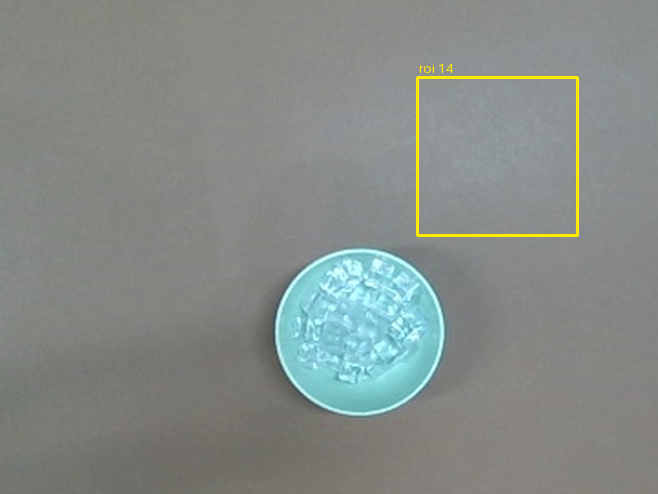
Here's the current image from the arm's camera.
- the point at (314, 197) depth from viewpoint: 61.1cm.
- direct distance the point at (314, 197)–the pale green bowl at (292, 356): 13.6cm.
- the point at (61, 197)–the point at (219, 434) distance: 24.3cm.
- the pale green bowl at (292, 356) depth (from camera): 57.6cm.
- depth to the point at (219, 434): 62.2cm.
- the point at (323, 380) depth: 58.2cm.
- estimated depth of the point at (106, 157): 61.9cm.
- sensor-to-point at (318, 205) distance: 61.0cm.
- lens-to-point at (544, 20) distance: 59.6cm.
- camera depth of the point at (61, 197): 62.2cm.
